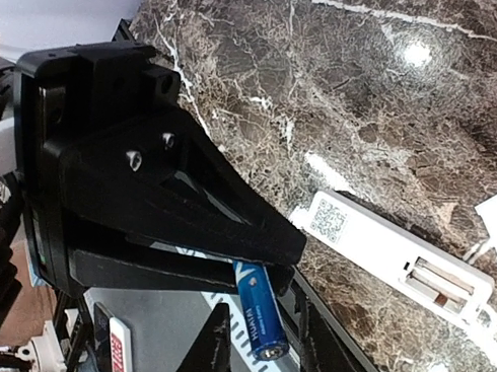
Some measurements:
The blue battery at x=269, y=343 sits 0.011 m from the gripper's fingertips.
